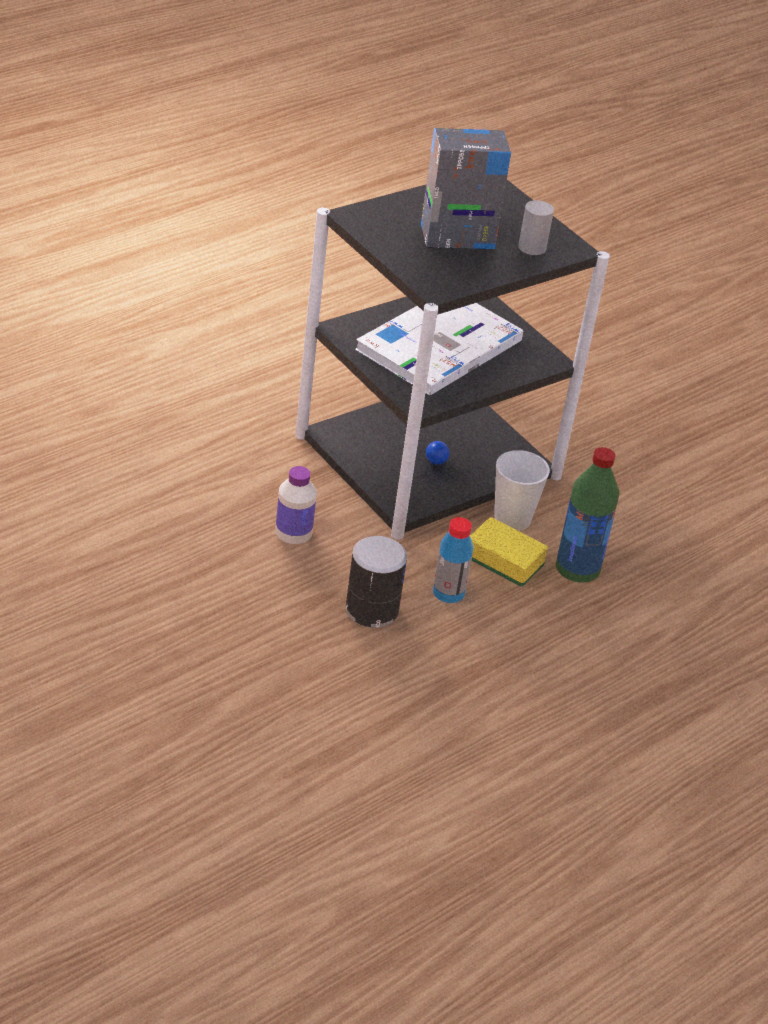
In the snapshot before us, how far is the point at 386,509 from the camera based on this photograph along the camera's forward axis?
2723 millimetres

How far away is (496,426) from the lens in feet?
9.529

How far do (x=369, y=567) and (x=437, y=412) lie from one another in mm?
258

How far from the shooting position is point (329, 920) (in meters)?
2.170

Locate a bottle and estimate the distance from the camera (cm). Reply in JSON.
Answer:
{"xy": [589, 520], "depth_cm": 259.5}

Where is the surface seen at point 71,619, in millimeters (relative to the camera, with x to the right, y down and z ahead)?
(-420, 145, 2503)

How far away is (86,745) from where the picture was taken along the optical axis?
2.335 meters

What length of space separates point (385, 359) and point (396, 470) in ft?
0.682

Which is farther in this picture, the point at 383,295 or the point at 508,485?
the point at 383,295

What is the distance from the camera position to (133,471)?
108.35 inches

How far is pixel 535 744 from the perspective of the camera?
2.419 meters

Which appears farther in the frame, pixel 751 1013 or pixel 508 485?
pixel 508 485

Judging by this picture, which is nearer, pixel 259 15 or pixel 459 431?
pixel 459 431

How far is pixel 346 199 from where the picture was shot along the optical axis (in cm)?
340.7

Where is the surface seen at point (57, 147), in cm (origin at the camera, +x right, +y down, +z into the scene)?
(-60.3, -67.3, 343.8)

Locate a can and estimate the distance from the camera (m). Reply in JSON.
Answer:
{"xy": [376, 581], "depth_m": 2.492}

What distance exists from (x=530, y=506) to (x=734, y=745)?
0.476 metres

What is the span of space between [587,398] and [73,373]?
2.699ft

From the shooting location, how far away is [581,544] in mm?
2625
